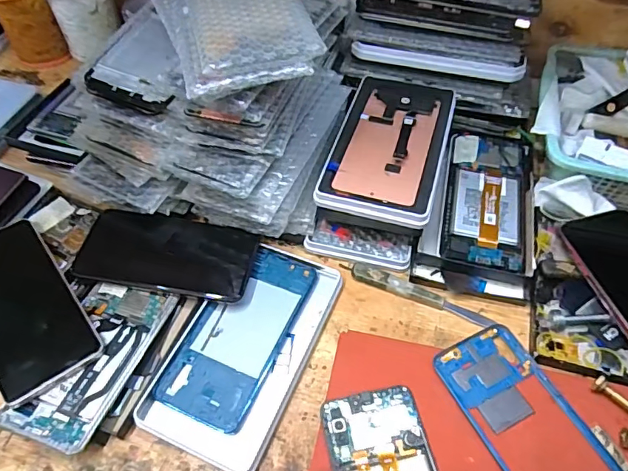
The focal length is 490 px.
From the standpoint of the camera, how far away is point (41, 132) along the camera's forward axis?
48.9cm

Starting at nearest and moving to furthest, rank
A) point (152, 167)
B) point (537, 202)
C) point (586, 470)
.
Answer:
point (586, 470)
point (152, 167)
point (537, 202)

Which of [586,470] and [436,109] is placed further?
[436,109]

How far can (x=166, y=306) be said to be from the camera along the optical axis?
41.5 cm

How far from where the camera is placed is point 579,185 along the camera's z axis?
1.441ft

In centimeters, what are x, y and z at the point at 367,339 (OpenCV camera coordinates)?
(4.5, 8.7, 40.6)

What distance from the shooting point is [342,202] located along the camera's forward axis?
0.409 meters

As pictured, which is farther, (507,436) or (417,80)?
(417,80)

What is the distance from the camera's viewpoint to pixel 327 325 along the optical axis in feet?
1.376

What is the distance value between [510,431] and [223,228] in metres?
0.291

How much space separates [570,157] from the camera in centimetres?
43.7

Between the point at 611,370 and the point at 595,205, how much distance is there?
146mm

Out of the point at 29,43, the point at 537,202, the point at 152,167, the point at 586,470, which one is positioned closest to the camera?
the point at 586,470

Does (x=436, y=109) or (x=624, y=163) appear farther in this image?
(x=436, y=109)

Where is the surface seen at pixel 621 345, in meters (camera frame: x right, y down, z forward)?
(0.251, 0.090, 0.396)

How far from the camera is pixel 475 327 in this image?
0.412 m

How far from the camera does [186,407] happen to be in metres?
0.376

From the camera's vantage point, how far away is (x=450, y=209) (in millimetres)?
453

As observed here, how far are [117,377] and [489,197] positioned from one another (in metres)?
0.356

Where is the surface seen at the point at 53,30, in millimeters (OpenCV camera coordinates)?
(-322, -254, 598)

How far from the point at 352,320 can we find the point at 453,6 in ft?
1.005

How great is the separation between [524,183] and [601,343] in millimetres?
160

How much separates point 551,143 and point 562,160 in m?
0.019
